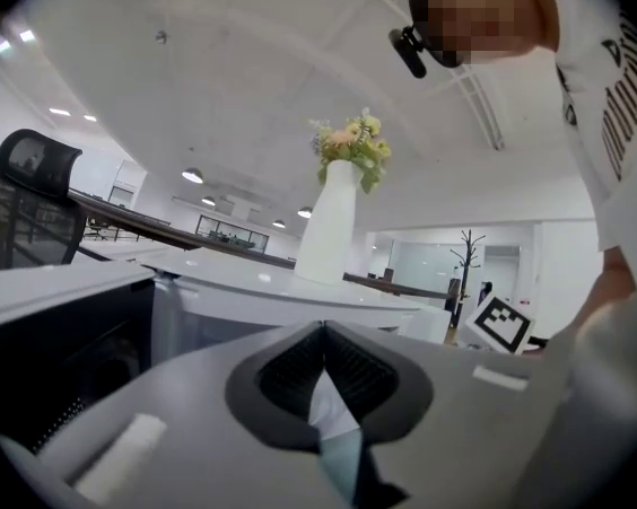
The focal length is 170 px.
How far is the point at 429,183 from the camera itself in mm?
2655

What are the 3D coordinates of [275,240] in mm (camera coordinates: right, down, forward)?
(-1894, -580, 7256)

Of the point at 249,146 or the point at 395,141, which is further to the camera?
the point at 249,146

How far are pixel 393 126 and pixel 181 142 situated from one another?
4.596m

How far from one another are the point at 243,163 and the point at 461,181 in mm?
4851

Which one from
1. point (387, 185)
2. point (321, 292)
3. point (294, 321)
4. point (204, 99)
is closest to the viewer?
point (294, 321)

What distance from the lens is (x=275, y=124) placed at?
2.736 meters

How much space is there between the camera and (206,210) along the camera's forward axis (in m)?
5.895

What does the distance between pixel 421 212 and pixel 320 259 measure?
126.93 inches

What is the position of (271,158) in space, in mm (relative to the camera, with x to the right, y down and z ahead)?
(-1162, -2351, 3717)

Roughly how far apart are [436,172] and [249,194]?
5.488 m

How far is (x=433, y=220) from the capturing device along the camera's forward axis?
8.559 ft

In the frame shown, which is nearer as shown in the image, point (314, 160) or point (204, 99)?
point (204, 99)

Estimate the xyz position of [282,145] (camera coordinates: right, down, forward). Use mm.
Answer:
(-793, -2412, 3271)

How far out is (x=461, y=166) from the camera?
2156 mm

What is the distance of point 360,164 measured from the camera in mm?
297

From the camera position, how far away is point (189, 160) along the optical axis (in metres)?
3.529

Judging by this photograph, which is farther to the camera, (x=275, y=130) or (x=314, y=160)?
(x=314, y=160)

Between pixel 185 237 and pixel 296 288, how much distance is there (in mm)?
705

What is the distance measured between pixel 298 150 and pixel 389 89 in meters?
2.275

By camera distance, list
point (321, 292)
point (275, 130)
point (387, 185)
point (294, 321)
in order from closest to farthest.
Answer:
point (294, 321), point (321, 292), point (275, 130), point (387, 185)

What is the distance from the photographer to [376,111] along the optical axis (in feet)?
6.762

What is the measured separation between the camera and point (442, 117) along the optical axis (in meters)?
1.751
